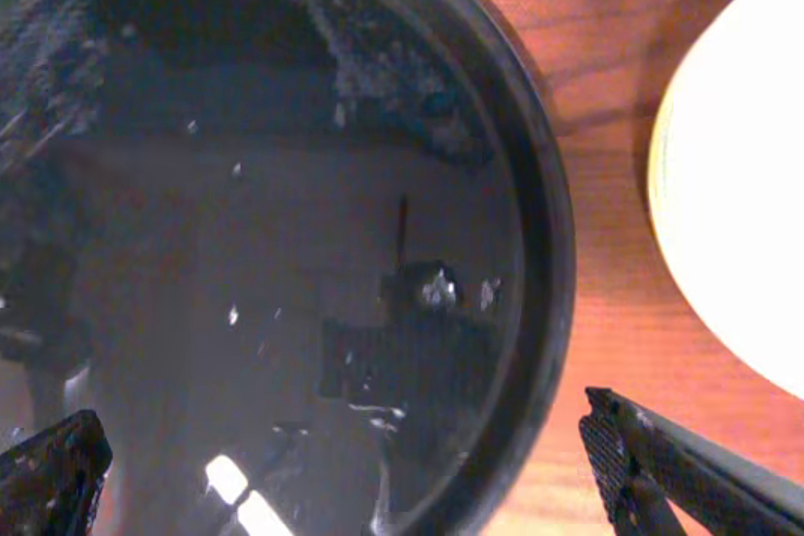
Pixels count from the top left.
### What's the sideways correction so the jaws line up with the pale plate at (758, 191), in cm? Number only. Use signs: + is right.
17.6

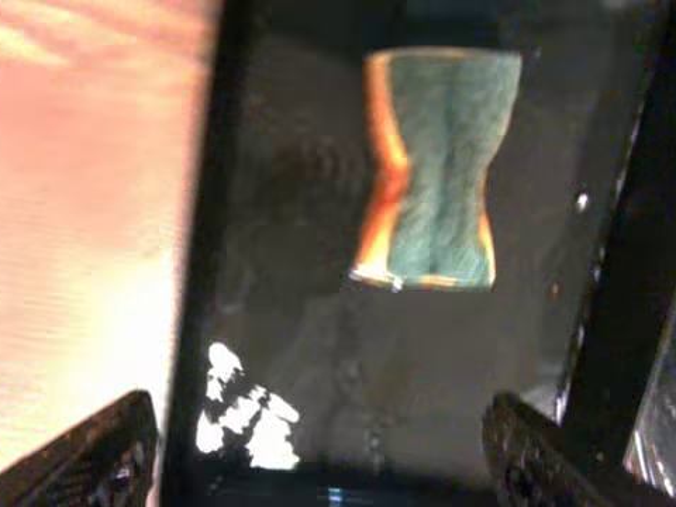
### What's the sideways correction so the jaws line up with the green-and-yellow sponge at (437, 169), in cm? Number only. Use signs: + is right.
4.3

